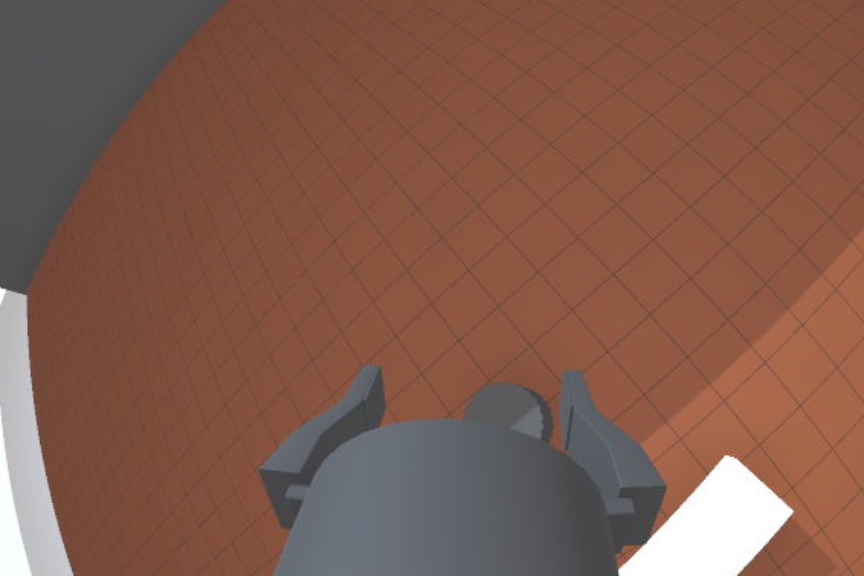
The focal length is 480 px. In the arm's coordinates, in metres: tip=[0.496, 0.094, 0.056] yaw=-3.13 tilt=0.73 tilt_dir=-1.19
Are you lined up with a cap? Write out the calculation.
Cap: pixel (512, 410)
Going straight down, the gripper lands at: (523, 401)
Offset right in the picture ≈ -0.006 m
Offset up in the picture ≈ -0.005 m
Picture right, in the arm's axes = (cos(yaw), sin(yaw)) = (cos(-3.13), sin(-3.13)) = (-1.000, -0.012)
Picture up, in the arm's axes = (-sin(yaw), cos(yaw)) = (0.012, -1.000)
Move = offset right × picture right + offset up × picture up = -0.006 × (-1.000, -0.012) + (-0.005) × (0.012, -1.000) = (0.006, 0.005) m
Goal = tip + move = (0.496, 0.094) + (0.006, 0.005) = (0.502, 0.099) m
Distance to move = √(0.006² + 0.005²) = 0.008 m
Lined up (within 0.02 m)? 0.008 < 0.02, so yes
